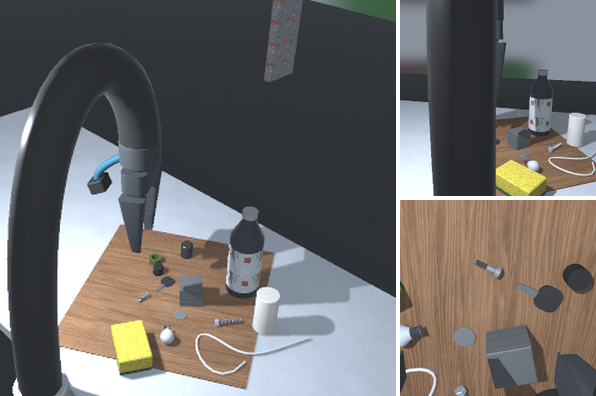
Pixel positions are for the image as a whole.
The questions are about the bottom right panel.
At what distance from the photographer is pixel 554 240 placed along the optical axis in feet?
0.822

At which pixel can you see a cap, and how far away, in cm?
(577, 277), 24.7 cm

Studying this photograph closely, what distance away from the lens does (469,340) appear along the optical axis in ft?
0.948

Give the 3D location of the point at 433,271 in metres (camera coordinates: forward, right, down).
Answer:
(0.258, -0.066, -0.027)

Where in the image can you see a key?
(543, 296)

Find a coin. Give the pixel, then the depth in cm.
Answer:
(464, 336), 28.7 cm

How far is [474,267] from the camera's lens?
10.15 inches

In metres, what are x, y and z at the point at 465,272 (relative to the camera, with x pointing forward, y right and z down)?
(0.259, -0.033, -0.026)

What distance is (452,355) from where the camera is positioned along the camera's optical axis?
0.980ft

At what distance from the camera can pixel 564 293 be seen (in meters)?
0.273

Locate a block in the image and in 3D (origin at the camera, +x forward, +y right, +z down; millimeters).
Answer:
(510,357), at (249, 12, 57)

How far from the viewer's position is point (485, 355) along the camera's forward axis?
11.81 inches

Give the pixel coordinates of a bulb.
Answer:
(402, 334)

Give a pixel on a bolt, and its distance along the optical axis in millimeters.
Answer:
[489,268], 250 millimeters

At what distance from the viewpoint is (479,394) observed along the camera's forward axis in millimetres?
324

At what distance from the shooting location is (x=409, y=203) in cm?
23.1
